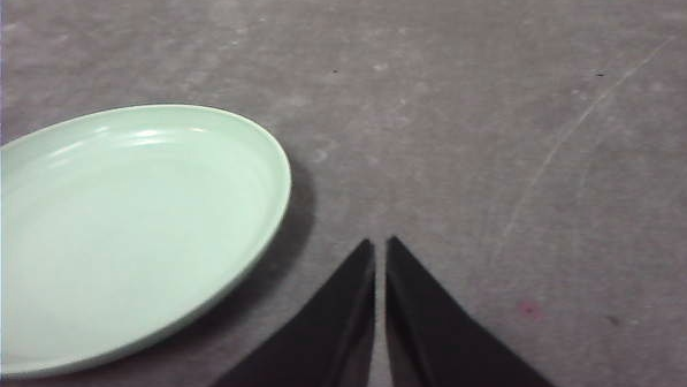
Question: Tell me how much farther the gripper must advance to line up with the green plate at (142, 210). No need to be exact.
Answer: That'd be 17 cm.

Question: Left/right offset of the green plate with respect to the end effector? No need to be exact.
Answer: Something like 14 cm left.

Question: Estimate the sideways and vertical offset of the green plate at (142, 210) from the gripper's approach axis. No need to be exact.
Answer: You'd move 14 cm left and 8 cm down.

